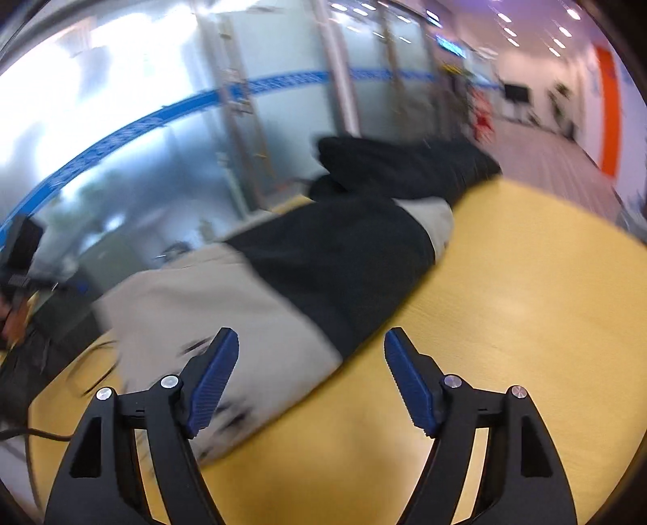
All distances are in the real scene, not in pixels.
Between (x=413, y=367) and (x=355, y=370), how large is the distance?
12.0cm

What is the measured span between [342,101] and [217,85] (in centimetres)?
97.0

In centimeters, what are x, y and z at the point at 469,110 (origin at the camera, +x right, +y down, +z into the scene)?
(251.6, -250.1, 276.1)

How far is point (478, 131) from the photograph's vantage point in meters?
2.928

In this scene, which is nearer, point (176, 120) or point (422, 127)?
point (176, 120)

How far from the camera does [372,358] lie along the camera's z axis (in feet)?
0.646

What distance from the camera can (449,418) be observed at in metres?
0.055

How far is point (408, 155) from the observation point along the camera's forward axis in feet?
1.331

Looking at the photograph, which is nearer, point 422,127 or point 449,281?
point 449,281

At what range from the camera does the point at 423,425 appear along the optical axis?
6.5 cm

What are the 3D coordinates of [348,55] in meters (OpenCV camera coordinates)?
(0.317, -1.827, 1.537)

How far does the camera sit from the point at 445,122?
9.385 feet

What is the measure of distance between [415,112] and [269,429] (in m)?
3.272

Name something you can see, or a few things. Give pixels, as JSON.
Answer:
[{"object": "jacket", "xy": [283, 275]}]

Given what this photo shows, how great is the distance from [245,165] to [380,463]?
1.634 m

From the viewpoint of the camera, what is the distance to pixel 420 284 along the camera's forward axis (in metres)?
0.252

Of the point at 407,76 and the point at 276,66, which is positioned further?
the point at 407,76

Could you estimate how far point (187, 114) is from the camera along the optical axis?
1.108 metres
